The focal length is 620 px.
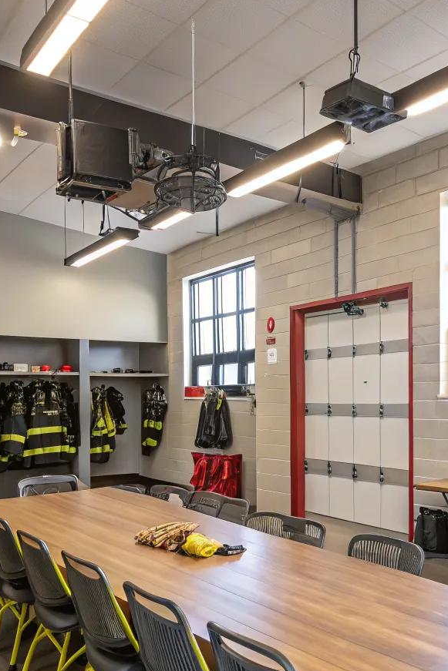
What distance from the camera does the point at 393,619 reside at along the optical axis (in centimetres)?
203

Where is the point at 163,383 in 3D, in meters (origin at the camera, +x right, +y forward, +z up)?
(-0.94, 9.85, -0.78)

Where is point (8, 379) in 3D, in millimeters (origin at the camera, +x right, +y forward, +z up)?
(-2957, 8883, -645)

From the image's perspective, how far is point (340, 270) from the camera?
263 inches

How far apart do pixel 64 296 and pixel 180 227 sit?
1.92 metres

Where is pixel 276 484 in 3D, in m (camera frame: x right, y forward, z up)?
(0.64, 7.37, -1.83)

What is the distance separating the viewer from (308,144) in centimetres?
433

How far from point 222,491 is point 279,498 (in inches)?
35.0

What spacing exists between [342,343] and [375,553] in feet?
13.4

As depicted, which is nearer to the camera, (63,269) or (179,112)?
(179,112)

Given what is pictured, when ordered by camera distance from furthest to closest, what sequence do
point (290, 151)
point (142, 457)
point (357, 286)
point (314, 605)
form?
point (142, 457) > point (357, 286) > point (290, 151) > point (314, 605)

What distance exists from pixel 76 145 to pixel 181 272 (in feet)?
18.2

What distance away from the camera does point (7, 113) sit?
15.1 ft

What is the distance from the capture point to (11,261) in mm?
8626

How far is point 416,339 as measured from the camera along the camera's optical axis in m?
5.78

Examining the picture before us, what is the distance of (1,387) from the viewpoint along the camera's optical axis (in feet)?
27.9

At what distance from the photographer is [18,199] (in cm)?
812

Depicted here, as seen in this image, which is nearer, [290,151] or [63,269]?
[290,151]

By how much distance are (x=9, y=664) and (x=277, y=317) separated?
194 inches

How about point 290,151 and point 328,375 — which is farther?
point 328,375

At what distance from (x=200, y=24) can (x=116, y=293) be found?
554 centimetres

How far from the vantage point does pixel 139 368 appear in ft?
33.9

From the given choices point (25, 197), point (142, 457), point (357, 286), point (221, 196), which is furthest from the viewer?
point (142, 457)
